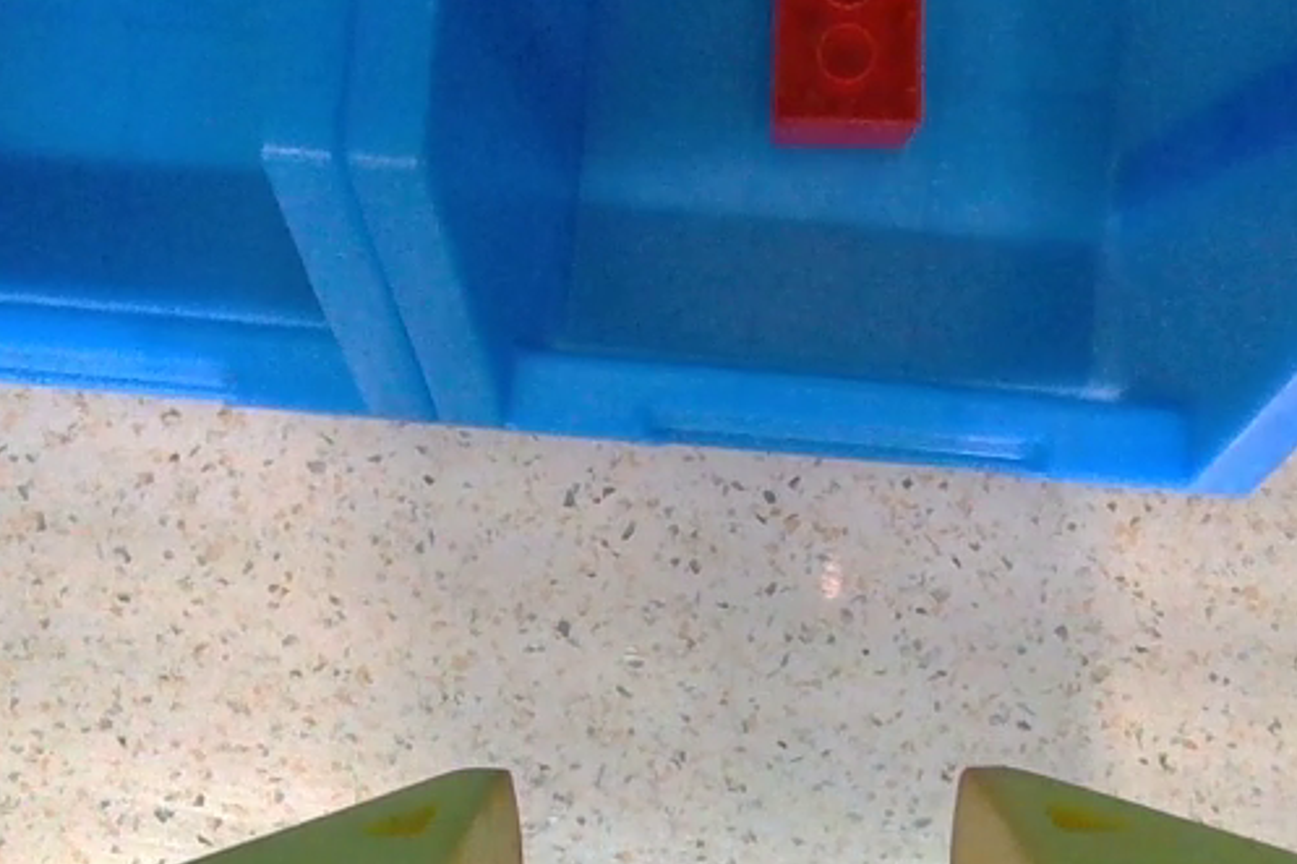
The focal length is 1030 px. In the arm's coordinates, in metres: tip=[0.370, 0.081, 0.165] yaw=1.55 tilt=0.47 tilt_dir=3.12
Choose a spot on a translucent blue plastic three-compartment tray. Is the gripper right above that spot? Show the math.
Translucent blue plastic three-compartment tray: at (296, 105)
Spot straight below the gripper: (732, 594)
Error right in the image ≈ -0.057 m
Error up in the image ≈ 0.080 m
Image right, in the arm's axes = (cos(yaw), sin(yaw)) = (cos(1.55), sin(1.55)) = (0.021, 1.000)
Image up, in the arm's axes = (-sin(yaw), cos(yaw)) = (-1.000, 0.021)
Move = error right · image right + error up · image up = -0.057 · (0.021, 1.000) + 0.080 · (-1.000, 0.021) = (-0.081, -0.055) m
New position = tip + move = (0.370, 0.081) + (-0.081, -0.055) = (0.289, 0.026) m
Length of the move = √((-0.081)² + (-0.055)²) = 0.098 m
Lined up (within 0.02 m)? 0.098 ≥ 0.02, so no
